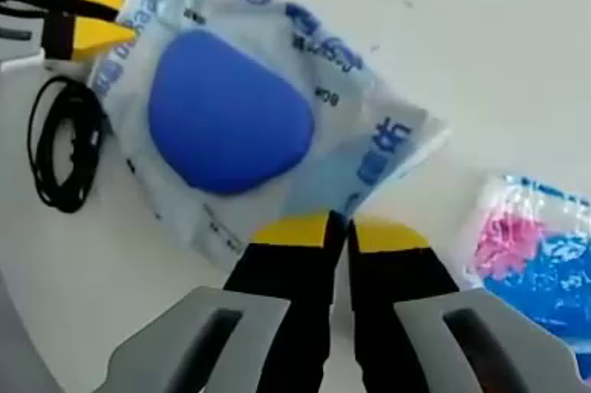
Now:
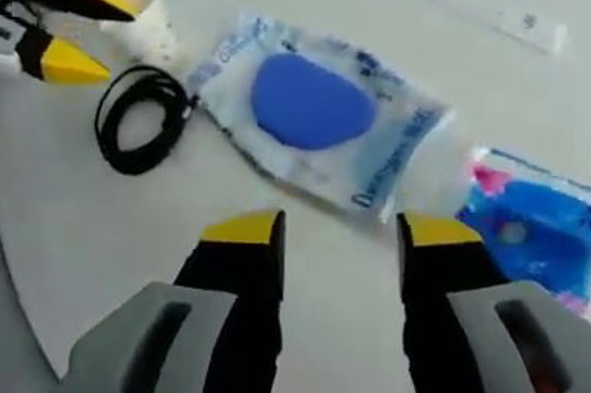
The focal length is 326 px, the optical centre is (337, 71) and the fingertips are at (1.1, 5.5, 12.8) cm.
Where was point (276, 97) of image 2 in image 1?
[178, 107]
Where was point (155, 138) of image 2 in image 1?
[71, 173]
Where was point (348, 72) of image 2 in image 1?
[273, 48]
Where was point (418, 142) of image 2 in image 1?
[384, 191]
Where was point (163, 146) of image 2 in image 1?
[82, 181]
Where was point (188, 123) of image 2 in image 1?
[100, 150]
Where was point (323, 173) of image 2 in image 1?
[236, 237]
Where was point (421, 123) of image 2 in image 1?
[389, 150]
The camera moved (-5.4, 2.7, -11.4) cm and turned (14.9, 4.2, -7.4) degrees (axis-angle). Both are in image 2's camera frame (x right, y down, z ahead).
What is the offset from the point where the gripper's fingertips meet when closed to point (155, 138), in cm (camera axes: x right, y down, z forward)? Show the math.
In image 1: (71, 173)
Lens distortion: too large to triangulate
Estimated depth ≈ 24.3 cm
Right of the camera ≈ -15.6 cm
Down from the camera ≈ 5.7 cm
Offset = (right, down, depth) − fingertips = (-15.6, 5.7, 24.3) − (1.1, 5.5, 12.8) = (-16.7, 0.2, 11.5) cm
Between the fingers? no
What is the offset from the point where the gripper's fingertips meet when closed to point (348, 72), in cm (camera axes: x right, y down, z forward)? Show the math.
In image 1: (273, 48)
Lens distortion: small
Without the rotation = (273, 48) rotated by (-14.9, -4.2, 7.4) degrees = (245, 124)
Parallax in x = 245 − 348 = -103 px
Pixels from centre = 245 − 337 = -92 px
Depth = (focal length × move right − pixels from centre × move ahead) / parallax = (326 × (-5.4) − (-92) × (-11.4)) / (-103) = (-1760.4 − 1048.8) / (-103) = -2809.2 / (-103) = 27.3 cm
Right of the camera = (x − centre x) × depth / focal length = (348 − 337) × 27.3 / 326 = 0.9 cm
Down from the camera = (y − centre y) × depth / focal length = (72 − 71) × 27.3 / 326 = 0.1 cm
Offset = (right, down, depth) − fingertips = (0.9, 0.1, 27.3) − (1.1, 5.5, 12.8) = (-0.2, -5.4, 14.5) cm
Between the fingers? no
